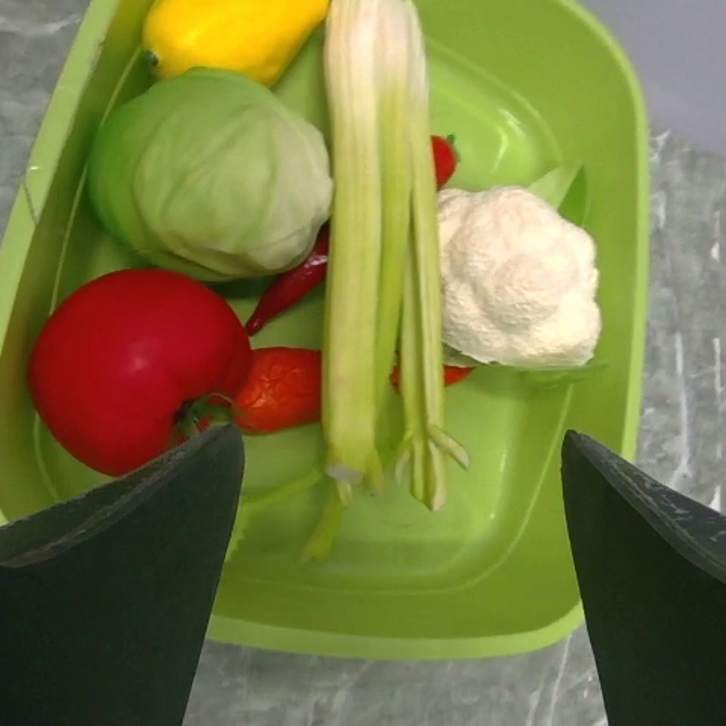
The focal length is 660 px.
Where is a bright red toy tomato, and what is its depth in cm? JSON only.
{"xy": [142, 348], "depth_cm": 23.2}
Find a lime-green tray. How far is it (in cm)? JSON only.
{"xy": [445, 583], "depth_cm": 33.9}
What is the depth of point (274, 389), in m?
0.292
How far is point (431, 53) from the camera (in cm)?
40.1
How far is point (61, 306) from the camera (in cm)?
24.0
